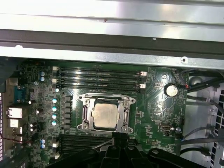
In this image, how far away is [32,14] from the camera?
0.312 ft

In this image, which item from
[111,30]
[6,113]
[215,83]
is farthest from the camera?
[215,83]

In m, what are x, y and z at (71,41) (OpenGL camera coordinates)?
(-0.028, 0.031, -0.096)

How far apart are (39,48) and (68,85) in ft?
0.518

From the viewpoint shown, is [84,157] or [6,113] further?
[6,113]

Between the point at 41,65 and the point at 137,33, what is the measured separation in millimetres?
213

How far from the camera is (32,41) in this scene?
9.7 cm

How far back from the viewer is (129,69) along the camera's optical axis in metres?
0.247

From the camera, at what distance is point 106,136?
25.7 centimetres

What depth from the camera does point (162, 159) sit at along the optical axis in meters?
0.102

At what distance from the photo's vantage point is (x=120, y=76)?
247 mm

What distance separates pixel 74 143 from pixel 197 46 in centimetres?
24.9

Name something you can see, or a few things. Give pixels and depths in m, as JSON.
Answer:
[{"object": "cpu", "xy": [105, 115], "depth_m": 0.248}, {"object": "socket", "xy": [105, 100], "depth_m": 0.251}]

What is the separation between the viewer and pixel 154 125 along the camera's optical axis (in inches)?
10.10

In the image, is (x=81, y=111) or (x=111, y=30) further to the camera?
(x=81, y=111)

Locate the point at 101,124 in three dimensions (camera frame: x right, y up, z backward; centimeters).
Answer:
(-1.9, -7.0, -25.0)

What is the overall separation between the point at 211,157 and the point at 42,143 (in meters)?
0.328

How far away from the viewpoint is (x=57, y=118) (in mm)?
258
